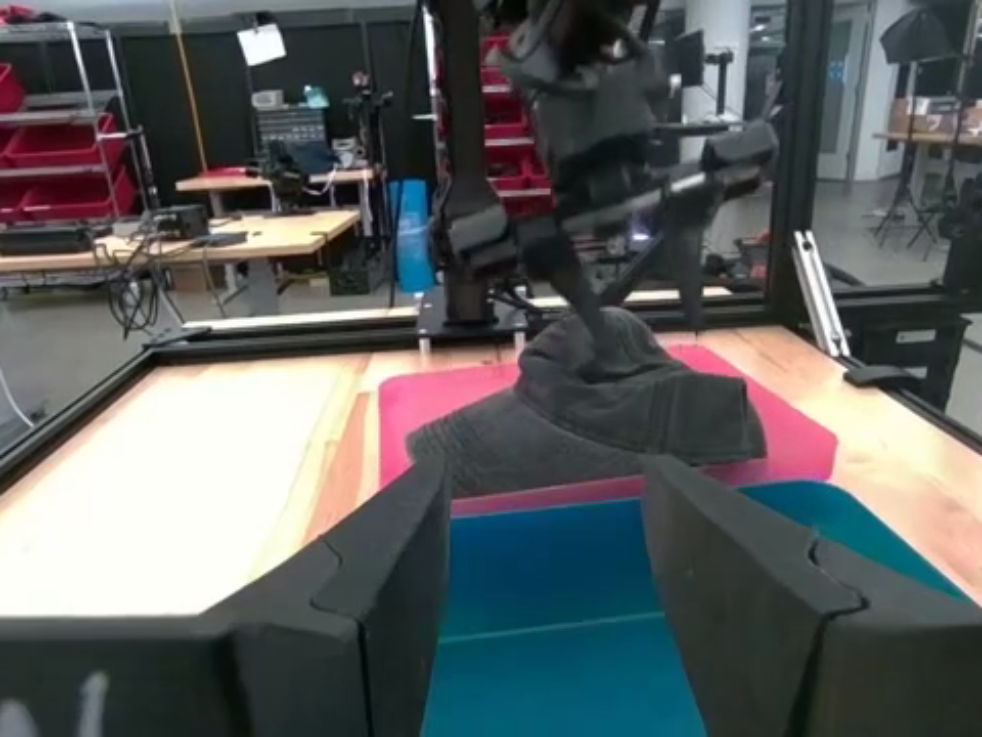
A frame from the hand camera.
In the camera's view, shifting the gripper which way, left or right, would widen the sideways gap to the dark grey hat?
left

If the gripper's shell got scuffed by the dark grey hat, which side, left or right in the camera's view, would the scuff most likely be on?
right

